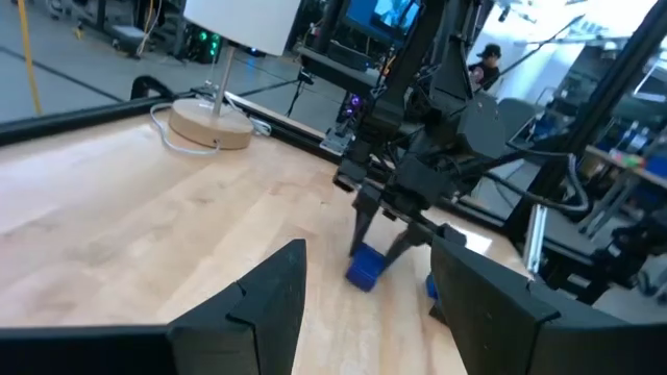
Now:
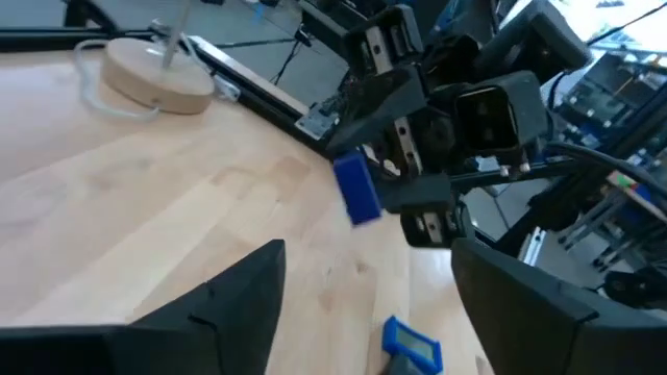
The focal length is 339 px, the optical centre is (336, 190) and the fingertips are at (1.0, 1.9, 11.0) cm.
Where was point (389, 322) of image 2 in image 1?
[429, 278]
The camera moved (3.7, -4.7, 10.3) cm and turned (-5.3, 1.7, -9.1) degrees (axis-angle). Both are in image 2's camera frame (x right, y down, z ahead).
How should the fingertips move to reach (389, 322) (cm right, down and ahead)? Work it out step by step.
Same point in image 1: (429, 278)
Lens distortion: small
Corrected for the turn = (429, 278) rotated by (5.3, -1.7, 9.1) degrees = (404, 257)
Disparity in y = 257 − 322 = -65 px
Pixels from centre = 257 − 190 = 67 px
Depth = (focal length × move down − pixels from centre × move ahead) ÷ disparity = (339 × (-4.7) − 67 × 10.3) ÷ (-65) = (-1593.3 − 690.1) ÷ (-65) = -2283.4 ÷ (-65) = 35.1 cm
Right of the camera = (x − centre x) × depth ÷ focal length = (389 − 336) × 35.1 ÷ 339 = 5.5 cm
Down from the camera = (y − centre y) × depth ÷ focal length = (322 − 190) × 35.1 ÷ 339 = 13.7 cm
From the fingertips = (right, down, depth) − fingertips = (5.5, 13.7, 35.1) − (1.0, 1.9, 11.0) = (4.5, 11.8, 24.1) cm
Between the fingers? no
